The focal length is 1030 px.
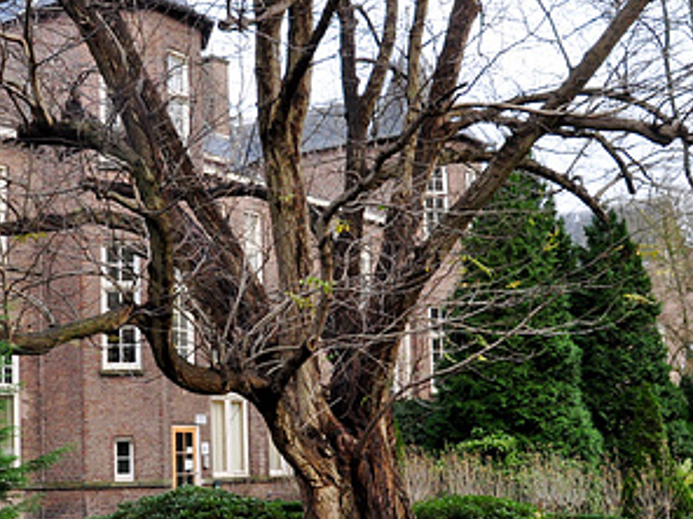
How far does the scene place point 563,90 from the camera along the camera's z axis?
1075cm

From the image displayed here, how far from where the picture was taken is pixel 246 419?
97.7 ft

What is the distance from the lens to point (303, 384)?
10.8 m

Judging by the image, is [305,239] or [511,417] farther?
[511,417]

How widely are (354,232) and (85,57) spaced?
499 centimetres

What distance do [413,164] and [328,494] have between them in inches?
147

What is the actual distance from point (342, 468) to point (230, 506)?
685cm

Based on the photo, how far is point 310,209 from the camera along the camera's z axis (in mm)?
11656

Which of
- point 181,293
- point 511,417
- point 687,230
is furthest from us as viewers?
point 687,230

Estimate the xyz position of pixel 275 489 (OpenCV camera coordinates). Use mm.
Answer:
(-2109, 6800, 30095)

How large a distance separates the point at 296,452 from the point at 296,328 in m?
1.51

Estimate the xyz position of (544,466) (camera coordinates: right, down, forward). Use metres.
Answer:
(3.71, 3.92, 19.79)

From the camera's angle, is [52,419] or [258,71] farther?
[52,419]

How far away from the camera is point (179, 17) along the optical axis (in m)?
10.8

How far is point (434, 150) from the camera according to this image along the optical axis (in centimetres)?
1165

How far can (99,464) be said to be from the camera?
79.4 ft

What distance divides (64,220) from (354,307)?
3.16m

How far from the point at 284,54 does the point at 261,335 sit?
3.64m

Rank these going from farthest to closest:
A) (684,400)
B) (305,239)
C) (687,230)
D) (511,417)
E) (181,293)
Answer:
(687,230)
(684,400)
(511,417)
(305,239)
(181,293)

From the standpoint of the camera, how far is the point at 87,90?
1361 cm

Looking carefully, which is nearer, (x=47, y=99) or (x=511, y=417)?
(x=47, y=99)

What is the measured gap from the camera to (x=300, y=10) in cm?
1139

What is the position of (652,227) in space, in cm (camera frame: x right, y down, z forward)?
(1013, -102, 3583)
